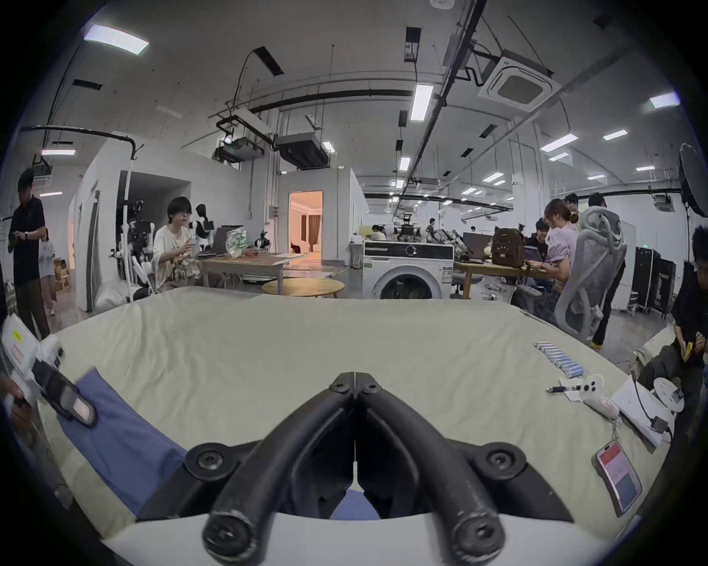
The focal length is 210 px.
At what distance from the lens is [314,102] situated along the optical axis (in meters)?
4.578

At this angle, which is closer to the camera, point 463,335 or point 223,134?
point 463,335

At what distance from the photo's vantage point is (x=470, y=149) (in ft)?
21.592

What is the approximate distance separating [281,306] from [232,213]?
5.585 metres

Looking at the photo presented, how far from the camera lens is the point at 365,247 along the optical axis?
130.3 centimetres

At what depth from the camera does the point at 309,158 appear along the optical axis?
5.058 metres

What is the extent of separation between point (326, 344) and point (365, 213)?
24.988 feet

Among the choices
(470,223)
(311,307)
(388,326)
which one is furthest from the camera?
(470,223)

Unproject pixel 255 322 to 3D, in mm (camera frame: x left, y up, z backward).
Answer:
(344, -136, -672)

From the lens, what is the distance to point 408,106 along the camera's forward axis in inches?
189.21

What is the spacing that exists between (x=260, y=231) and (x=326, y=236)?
200.1 centimetres

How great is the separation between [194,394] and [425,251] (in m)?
1.293

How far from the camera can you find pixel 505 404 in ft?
0.923

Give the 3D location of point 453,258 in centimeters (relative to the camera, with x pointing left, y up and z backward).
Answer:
(-63.9, 16.0, -124.3)

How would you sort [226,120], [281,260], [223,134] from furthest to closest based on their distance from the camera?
[223,134] → [226,120] → [281,260]

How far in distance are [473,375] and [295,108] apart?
24.222 feet

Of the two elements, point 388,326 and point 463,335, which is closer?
point 463,335

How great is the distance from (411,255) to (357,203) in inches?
248.21

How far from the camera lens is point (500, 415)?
25.9 centimetres

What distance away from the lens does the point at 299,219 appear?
681.8cm

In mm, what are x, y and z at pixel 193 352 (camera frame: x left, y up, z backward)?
(418, -180, -424)

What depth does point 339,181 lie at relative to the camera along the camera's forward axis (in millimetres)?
5881

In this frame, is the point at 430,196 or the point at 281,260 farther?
the point at 430,196
